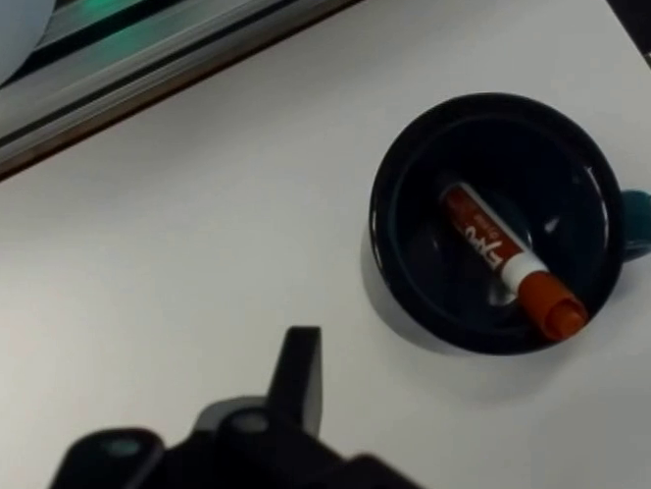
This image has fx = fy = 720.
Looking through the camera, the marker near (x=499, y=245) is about 317mm away.
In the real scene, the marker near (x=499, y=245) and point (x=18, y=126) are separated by 226mm, point to point.
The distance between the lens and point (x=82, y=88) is 346mm.
